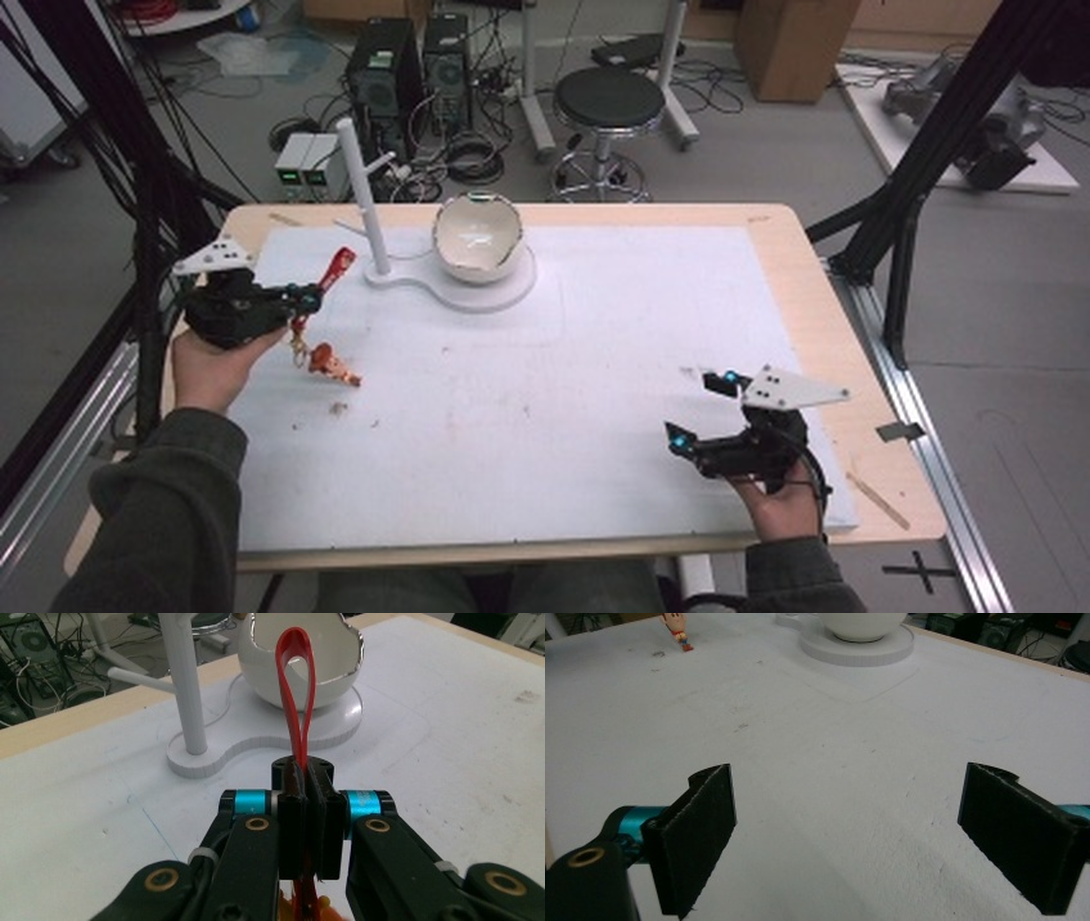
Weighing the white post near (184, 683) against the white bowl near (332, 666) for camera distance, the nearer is the white post.
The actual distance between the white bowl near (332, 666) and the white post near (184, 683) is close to 189 mm.
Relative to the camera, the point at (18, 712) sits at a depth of 1205 mm.
